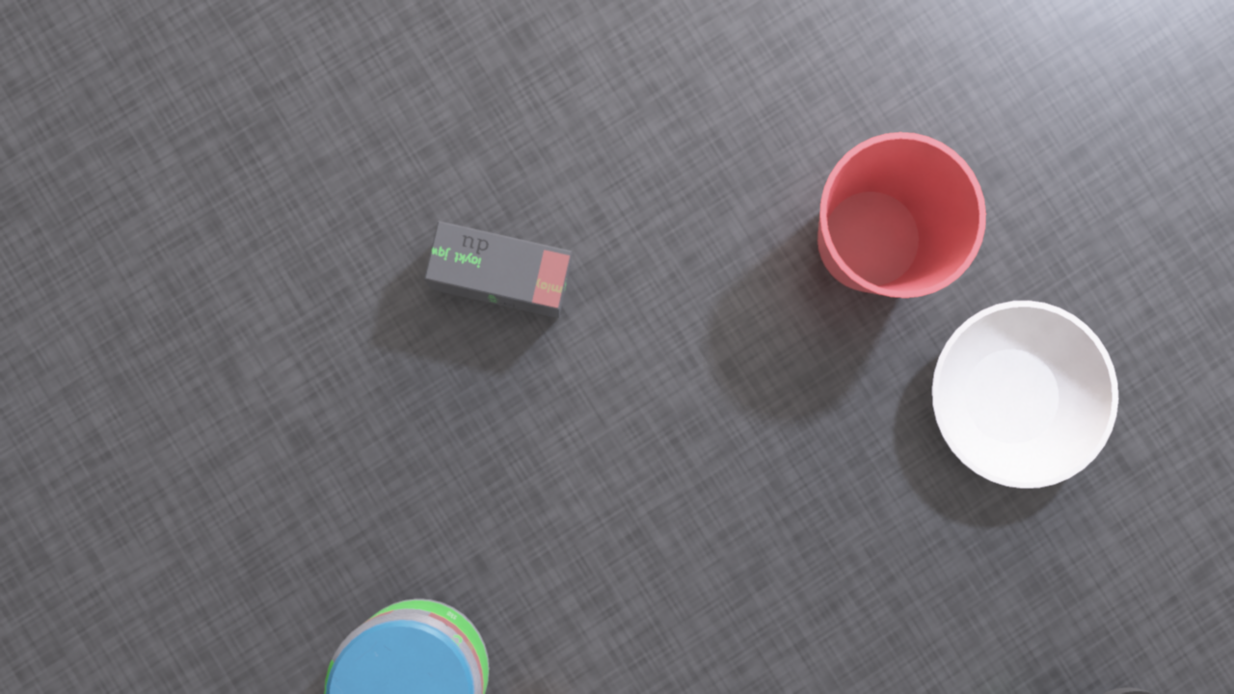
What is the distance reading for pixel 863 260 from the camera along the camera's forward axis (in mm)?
914

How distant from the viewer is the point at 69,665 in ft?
2.90

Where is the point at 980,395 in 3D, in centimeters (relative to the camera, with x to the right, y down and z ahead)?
(20.3, 2.7, 91.1)

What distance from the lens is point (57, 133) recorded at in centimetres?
90.8

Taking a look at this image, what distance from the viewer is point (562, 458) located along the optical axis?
2.964 feet

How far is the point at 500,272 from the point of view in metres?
0.86

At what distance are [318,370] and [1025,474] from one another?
1.286 ft

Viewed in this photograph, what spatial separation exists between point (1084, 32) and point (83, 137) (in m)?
0.57

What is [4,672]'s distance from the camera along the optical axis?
884mm

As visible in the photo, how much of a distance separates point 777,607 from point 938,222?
0.23 meters

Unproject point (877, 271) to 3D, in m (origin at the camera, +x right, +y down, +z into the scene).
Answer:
(0.146, -0.042, 0.914)

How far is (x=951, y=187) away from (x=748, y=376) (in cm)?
15.3

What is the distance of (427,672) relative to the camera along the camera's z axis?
2.558ft

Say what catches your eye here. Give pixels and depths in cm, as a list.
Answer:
- cup (900, 216): 91.7 cm

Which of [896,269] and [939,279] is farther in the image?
[896,269]

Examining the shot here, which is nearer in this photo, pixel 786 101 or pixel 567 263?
pixel 567 263

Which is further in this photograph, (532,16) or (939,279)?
(532,16)

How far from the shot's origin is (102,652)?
0.89 m
